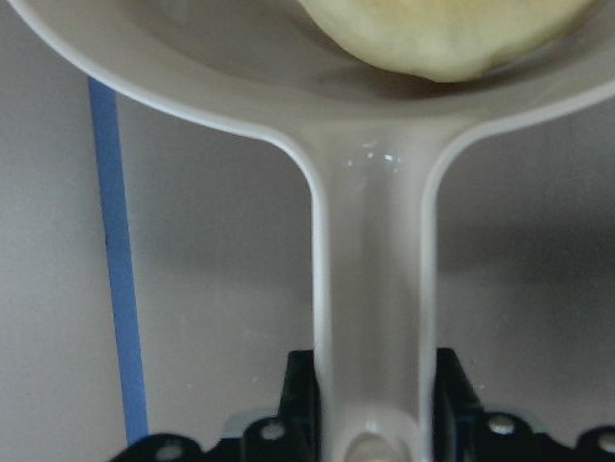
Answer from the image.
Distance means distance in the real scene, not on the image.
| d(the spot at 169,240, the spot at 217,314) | 0.03 metres. |
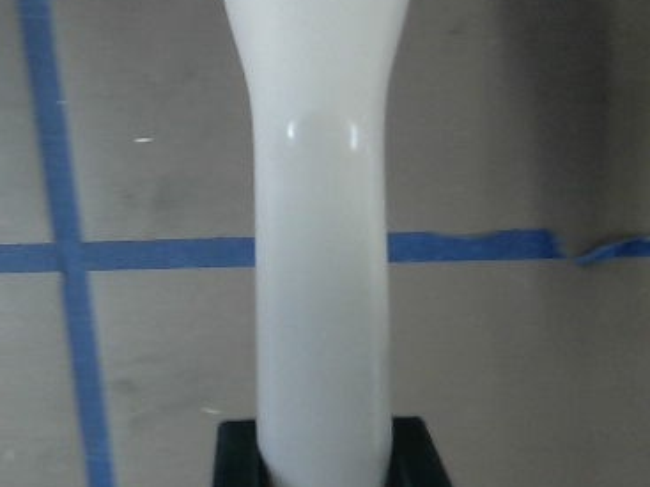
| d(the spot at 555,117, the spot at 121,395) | 0.17 metres. |
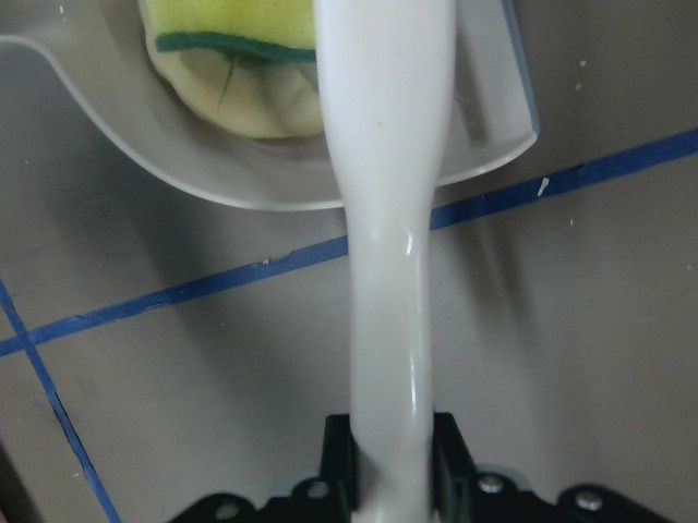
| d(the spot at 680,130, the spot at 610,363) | 0.11 metres. |
